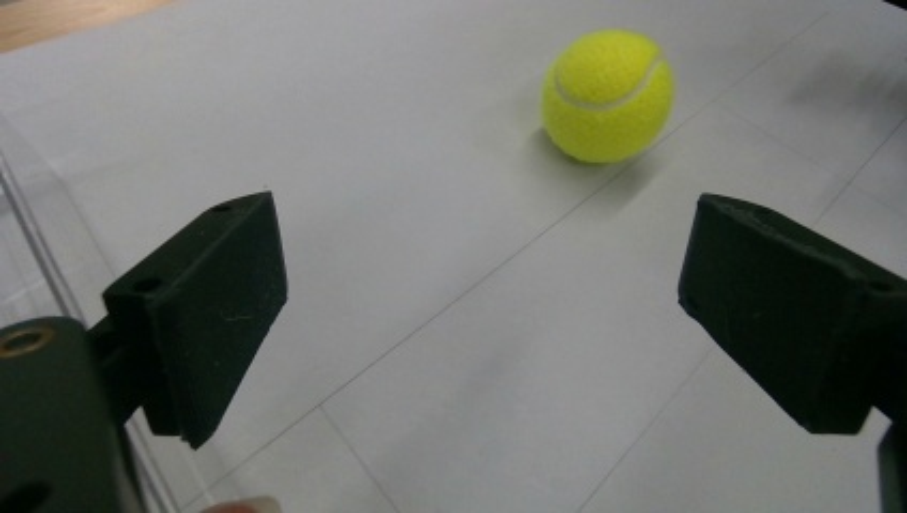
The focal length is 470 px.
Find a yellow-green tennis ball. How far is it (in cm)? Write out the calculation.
Position in the image: (608, 80)
Opposite edges: (607, 30), (607, 161)
Span in pixels = 161 − 30 = 131 px
Real span ≈ 6.2 cm
Distance = focal length × real span ÷ span in pixels = 470 × 6.2 ÷ 131 = 22.2 cm
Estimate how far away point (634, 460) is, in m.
0.178
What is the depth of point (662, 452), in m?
0.181
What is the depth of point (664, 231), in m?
0.242
